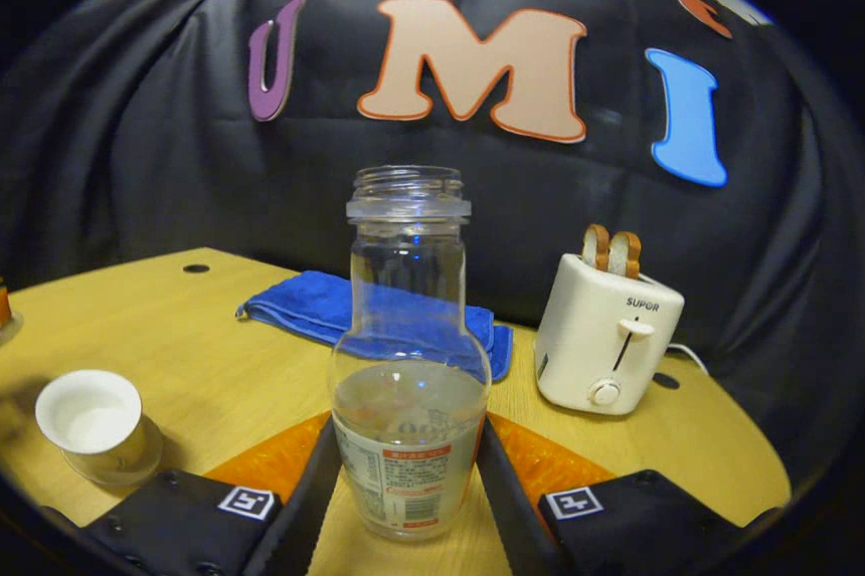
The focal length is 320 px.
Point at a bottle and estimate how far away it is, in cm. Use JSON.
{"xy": [410, 360], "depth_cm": 9.5}
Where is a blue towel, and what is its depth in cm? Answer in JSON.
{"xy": [304, 305], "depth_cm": 43.6}
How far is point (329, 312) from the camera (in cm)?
43.1
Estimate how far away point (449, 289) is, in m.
0.10
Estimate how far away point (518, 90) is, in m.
0.41
